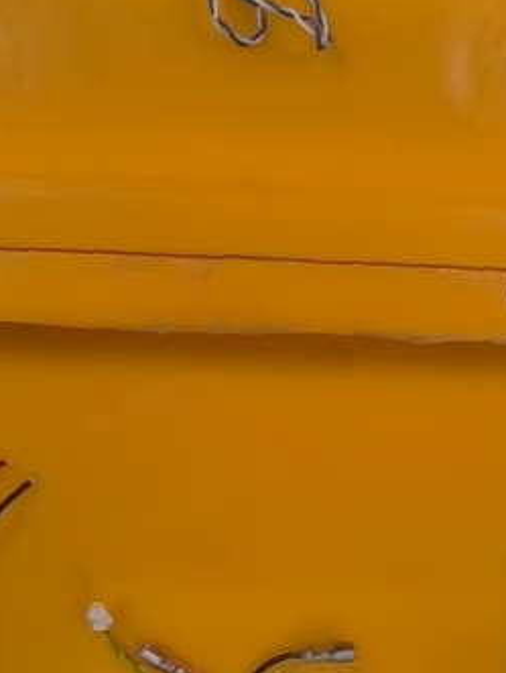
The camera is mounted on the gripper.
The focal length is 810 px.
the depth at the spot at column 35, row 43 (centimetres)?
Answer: 23 centimetres, roughly.
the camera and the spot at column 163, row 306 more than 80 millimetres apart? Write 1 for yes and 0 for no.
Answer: 1
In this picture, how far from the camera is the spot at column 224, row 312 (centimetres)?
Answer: 18 centimetres from the camera.
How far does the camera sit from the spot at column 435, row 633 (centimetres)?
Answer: 25 centimetres, roughly.
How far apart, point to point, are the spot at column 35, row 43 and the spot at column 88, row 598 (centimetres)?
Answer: It comes to 16 centimetres.
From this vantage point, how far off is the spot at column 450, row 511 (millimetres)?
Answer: Looks like 247 millimetres.
